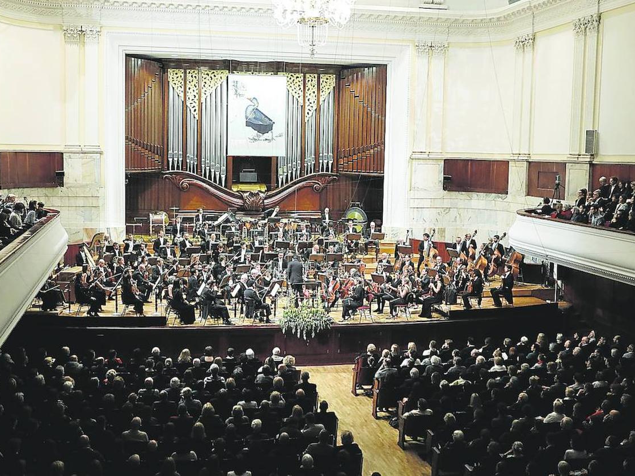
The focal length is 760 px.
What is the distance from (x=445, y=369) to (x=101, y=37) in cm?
1472

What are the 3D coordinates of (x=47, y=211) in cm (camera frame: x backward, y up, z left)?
(-1506, 54, 537)

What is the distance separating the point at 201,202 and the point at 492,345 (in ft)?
41.4

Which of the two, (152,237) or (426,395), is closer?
(426,395)

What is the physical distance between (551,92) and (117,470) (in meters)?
16.9

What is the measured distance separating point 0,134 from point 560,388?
51.8ft

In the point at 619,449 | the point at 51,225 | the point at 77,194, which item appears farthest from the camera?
the point at 77,194

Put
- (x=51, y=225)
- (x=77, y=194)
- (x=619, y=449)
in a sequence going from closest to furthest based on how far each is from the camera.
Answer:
(x=619, y=449) < (x=51, y=225) < (x=77, y=194)

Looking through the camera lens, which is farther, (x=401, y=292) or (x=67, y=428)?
(x=401, y=292)

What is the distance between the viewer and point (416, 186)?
23.9m

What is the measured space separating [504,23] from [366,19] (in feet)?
13.7

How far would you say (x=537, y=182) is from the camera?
21.5 m

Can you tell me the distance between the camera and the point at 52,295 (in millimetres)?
15277

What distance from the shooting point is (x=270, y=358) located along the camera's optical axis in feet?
39.5

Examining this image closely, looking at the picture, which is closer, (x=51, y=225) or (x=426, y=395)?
(x=426, y=395)

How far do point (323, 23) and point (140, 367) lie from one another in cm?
846

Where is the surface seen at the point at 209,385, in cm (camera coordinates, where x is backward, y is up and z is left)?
(-1105, -214, 157)

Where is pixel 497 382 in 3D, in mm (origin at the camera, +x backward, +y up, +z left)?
(-11265, -2140, -2659)

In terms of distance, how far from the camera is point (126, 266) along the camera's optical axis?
55.2 feet

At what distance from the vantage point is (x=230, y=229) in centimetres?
2052

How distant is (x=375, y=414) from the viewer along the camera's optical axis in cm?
1260

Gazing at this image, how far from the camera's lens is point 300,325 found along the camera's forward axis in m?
14.9

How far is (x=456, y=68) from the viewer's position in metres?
23.9
